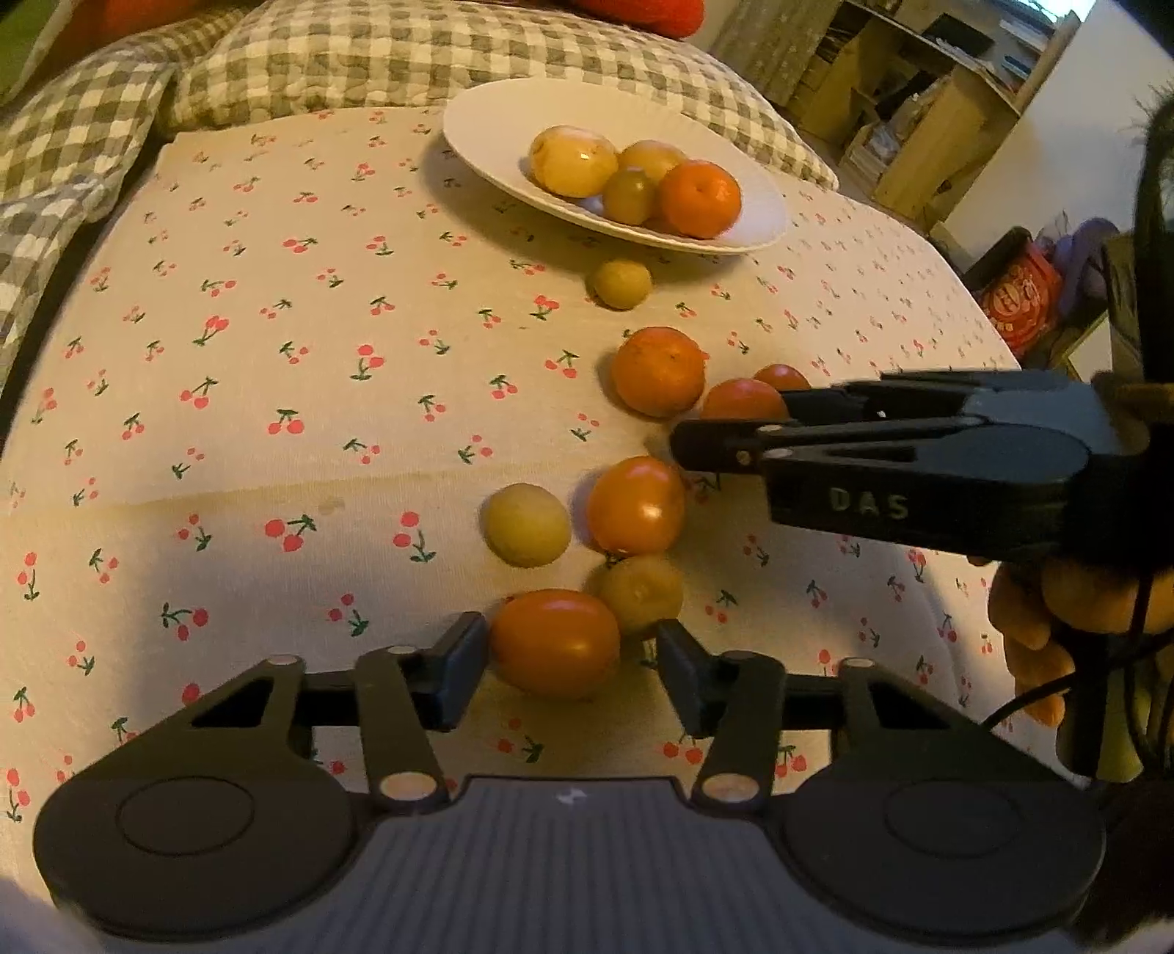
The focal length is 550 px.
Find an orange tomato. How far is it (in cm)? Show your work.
Position in the image: (556, 641)
Edges: (555, 588), (555, 698)
Span in the image = 698 - 588 = 110 px
True span ≈ 3.2 cm
Depth = focal length × true span / span in the image = 550 × 3.2 / 110 = 16.0 cm
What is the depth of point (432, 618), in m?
0.164
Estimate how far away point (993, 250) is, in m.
1.122
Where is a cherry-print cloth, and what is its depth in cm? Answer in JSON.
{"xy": [294, 368], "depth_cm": 19.2}
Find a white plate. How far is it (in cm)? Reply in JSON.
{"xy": [485, 125], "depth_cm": 26.2}
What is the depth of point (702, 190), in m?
0.230
